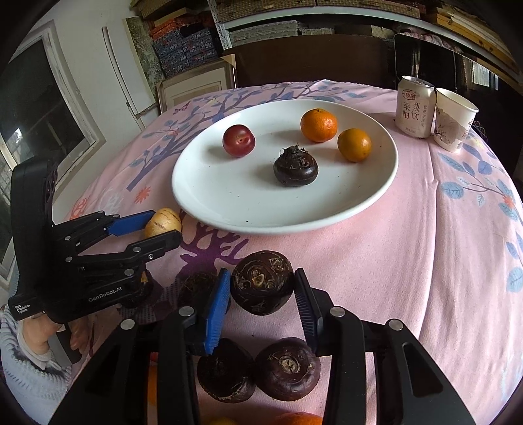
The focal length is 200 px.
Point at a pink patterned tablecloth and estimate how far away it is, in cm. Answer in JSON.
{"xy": [409, 245], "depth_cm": 13.6}
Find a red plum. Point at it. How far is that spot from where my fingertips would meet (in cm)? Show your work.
Where the fingertips would meet: at (264, 278), depth ≈ 12.9 cm
Red plum: at (239, 141), depth ≈ 22.2 cm
Forward = object depth − fingertip depth = 22.2 − 12.9 = 9.3 cm
Right of the fingertips ≈ -2.9 cm
Down from the fingertips ≈ -13.3 cm
Distance = √(forward² + right² + down²) = √(9.3² + (-2.9)² + (-13.3)²) = 16.5 cm
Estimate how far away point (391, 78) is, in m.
0.638
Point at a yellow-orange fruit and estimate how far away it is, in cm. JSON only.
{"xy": [162, 223], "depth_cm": 17.0}
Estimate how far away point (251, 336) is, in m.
0.126
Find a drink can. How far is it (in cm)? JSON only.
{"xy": [414, 111], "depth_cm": 19.1}
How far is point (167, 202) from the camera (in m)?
0.236
